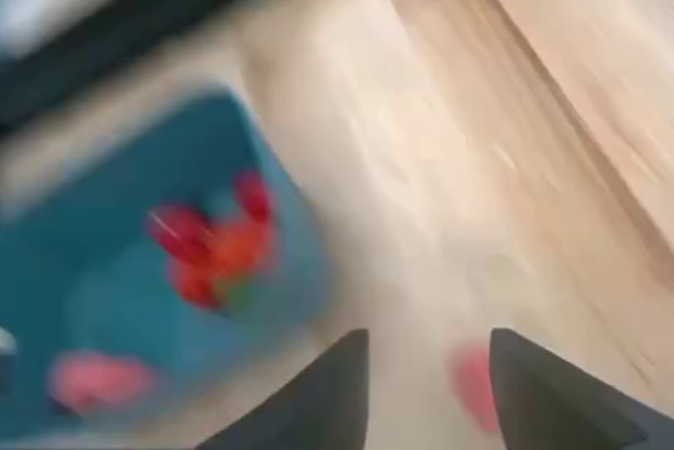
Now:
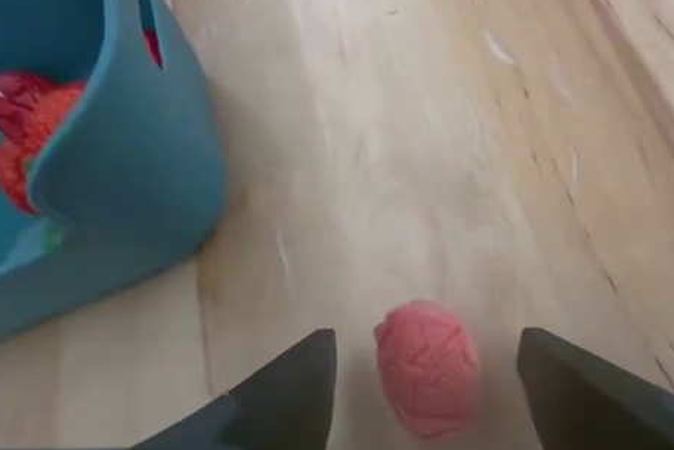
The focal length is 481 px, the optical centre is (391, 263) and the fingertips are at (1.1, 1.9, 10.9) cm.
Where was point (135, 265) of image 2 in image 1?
[287, 333]
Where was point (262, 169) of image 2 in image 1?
[353, 258]
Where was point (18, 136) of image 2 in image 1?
[199, 265]
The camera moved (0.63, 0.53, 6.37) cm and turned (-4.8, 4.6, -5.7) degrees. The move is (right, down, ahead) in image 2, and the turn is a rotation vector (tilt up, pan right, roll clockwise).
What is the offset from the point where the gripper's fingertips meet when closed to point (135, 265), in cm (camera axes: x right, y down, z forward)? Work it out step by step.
Same point in image 1: (287, 333)
Lens distortion: small
Corrected for the turn = (287, 333) rotated by (4.8, -4.6, 5.7) degrees = (242, 281)
Parallax in x = 242 - 135 = 107 px
Pixels from centre = 242 - 391 = -149 px
Depth = (focal length * move right - pixels from centre * move ahead) / parallax = (481 * 0.63 - (-149) * 6.37) / 107 = (303.03 - (-949.13)) / 107 = 1252.16 / 107 = 11.7 cm
Right of the camera = (x - centre x) * depth / focal length = (135 - 391) * 11.7 / 481 = -6.2 cm
Down from the camera = (y - centre y) * depth / focal length = (265 - 263) * 11.7 / 481 = 0.0 cm
From the fingertips = (right, down, depth) - fingertips = (-6.2, 0.0, 11.7) - (1.1, 1.9, 10.9) = (-7.3, -1.9, 0.8) cm
Between the fingers? no
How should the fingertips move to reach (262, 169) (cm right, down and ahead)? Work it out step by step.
Same point in image 1: (353, 258)
Lens distortion: small
Corrected for the turn = (353, 258) rotated by (4.8, -4.6, 5.7) degrees = (316, 212)
Parallax in x = 316 - 262 = 54 px
Pixels from centre = 316 - 391 = -75 px
Depth = (focal length * move right - pixels from centre * move ahead) / parallax = (481 * 0.63 - (-75) * 6.37) / 54 = (303.03 - (-477.75)) / 54 = 780.78 / 54 = 14.5 cm
Right of the camera = (x - centre x) * depth / focal length = (262 - 391) * 14.5 / 481 = -3.9 cm
Down from the camera = (y - centre y) * depth / focal length = (169 - 263) * 14.5 / 481 = -2.8 cm
From the fingertips = (right, down, depth) - fingertips = (-3.9, -2.8, 14.5) - (1.1, 1.9, 10.9) = (-5.0, -4.7, 3.6) cm
Between the fingers? no
